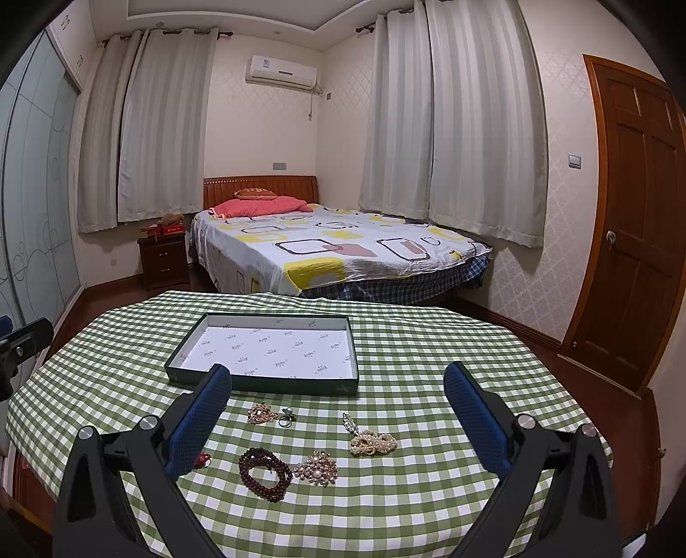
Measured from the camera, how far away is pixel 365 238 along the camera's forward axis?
125.8 centimetres

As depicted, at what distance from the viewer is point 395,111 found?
171.5cm

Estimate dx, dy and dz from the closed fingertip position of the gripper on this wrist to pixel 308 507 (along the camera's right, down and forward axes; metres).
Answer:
(-0.029, 0.189, 0.080)

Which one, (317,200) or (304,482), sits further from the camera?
(317,200)

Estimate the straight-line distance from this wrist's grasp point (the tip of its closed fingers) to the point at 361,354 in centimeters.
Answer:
37.1

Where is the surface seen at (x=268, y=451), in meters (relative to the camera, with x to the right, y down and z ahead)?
(-0.079, 0.187, 0.265)

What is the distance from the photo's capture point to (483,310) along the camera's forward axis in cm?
163.9

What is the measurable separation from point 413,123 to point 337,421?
205.7 cm

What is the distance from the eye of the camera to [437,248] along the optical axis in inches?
51.83

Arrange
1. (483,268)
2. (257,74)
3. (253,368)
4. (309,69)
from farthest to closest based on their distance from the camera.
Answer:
(309,69), (257,74), (483,268), (253,368)

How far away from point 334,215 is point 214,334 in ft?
5.997

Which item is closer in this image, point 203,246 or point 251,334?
point 251,334

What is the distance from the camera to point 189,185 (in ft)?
6.698

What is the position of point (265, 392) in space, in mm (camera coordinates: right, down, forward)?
(-107, 151, 377)

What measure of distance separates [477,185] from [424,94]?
84.2 cm

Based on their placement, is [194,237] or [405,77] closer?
[405,77]

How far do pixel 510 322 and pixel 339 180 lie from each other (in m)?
2.160

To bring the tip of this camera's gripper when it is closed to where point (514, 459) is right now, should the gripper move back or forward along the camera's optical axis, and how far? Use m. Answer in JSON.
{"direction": "back", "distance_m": 0.076}

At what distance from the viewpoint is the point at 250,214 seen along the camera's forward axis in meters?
2.086

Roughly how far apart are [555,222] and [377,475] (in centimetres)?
162.7

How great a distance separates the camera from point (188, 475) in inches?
8.74

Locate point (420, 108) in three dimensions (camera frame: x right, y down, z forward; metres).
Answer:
(0.641, -1.386, 1.534)

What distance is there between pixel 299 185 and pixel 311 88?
1.252 meters

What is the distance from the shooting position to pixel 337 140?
2.505 m

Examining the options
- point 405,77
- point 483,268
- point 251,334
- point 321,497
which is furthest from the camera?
point 405,77

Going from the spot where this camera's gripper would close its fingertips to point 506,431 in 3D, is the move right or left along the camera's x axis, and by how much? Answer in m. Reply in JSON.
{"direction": "right", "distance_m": 0.055}

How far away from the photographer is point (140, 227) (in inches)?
75.83
